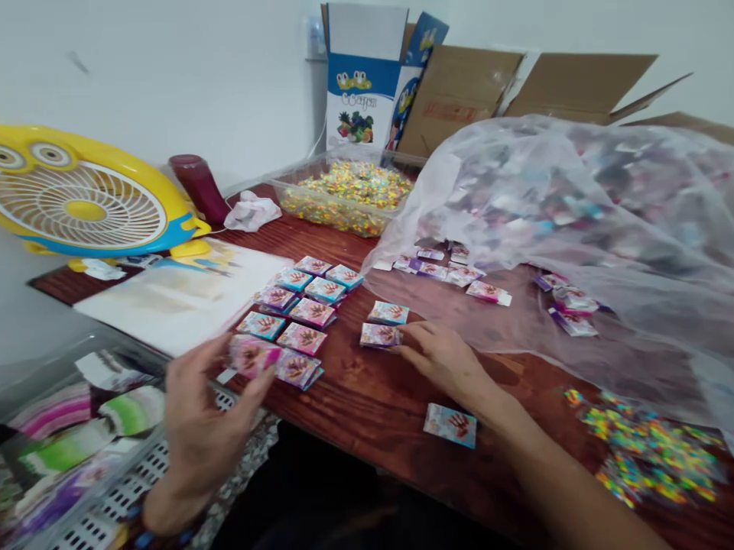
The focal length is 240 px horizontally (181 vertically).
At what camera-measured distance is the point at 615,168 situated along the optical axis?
1.814ft

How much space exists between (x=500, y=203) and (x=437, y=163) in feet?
0.680

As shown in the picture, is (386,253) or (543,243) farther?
(543,243)

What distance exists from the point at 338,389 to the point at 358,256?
346 millimetres

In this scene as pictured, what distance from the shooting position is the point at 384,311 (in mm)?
403

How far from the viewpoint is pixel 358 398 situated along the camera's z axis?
0.332m

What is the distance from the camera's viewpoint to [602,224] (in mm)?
537

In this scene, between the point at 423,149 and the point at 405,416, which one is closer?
the point at 405,416

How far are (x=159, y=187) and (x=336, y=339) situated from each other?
0.436 metres

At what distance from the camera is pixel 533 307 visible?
1.647 ft

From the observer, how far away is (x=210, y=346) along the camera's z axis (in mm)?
204

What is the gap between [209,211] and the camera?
0.518 metres

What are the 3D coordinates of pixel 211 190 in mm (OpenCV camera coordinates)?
(-339, -245, 500)

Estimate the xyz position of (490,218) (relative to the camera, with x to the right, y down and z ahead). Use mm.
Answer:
(295, -181, 595)

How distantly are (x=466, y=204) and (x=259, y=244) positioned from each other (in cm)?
52.3

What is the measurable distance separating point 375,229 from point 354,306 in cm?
25.1

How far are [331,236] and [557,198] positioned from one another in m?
0.542

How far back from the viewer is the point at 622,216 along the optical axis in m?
0.506

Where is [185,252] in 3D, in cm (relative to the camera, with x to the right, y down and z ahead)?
(-37.8, -6.3, 47.6)

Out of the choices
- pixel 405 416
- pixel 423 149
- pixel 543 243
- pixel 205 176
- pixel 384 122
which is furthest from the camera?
pixel 423 149

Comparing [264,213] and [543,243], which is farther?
[543,243]

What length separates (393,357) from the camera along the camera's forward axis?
38.4cm

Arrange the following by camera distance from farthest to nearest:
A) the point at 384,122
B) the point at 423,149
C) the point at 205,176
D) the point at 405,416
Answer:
the point at 423,149 → the point at 384,122 → the point at 205,176 → the point at 405,416
